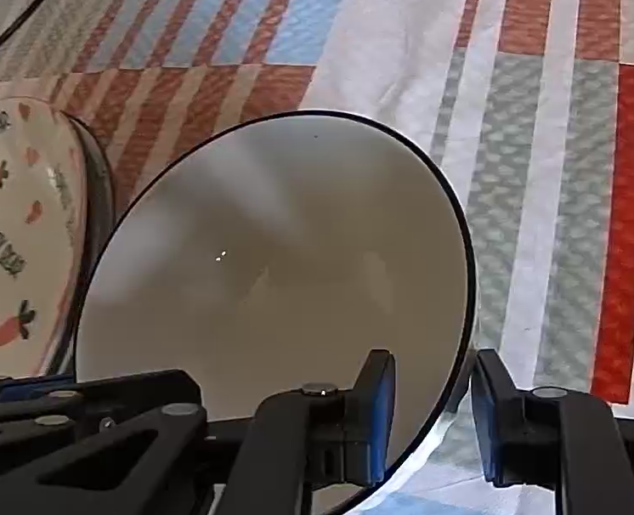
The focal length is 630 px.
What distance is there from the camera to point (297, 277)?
19.3 centimetres

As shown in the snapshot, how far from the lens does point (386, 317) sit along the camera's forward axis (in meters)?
0.175

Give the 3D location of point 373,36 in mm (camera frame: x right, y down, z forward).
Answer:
(25, -105, 290)

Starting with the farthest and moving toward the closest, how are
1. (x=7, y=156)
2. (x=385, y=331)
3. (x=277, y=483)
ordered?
1. (x=7, y=156)
2. (x=385, y=331)
3. (x=277, y=483)

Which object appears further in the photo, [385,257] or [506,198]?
[506,198]

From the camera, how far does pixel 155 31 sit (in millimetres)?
355

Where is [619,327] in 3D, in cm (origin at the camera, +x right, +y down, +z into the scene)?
(10.1, 2.5, 19.7)

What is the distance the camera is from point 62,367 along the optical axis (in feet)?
0.745

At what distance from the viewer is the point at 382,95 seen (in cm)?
27.2

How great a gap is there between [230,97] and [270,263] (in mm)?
140

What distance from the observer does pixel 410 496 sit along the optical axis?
0.201 m

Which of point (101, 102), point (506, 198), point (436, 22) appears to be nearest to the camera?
point (506, 198)

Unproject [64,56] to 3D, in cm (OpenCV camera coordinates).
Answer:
(-17.2, -12.9, 38.5)

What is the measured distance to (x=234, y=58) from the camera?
1.044 feet

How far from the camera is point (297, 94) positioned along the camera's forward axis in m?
0.290

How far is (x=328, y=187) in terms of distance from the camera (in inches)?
7.04

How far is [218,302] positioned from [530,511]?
0.119 metres

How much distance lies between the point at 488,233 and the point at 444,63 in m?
0.087

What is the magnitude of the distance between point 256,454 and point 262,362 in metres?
0.111

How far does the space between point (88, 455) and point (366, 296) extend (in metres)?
0.110

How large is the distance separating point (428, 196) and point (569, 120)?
11.7cm

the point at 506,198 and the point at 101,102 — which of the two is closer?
the point at 506,198

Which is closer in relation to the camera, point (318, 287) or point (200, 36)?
point (318, 287)
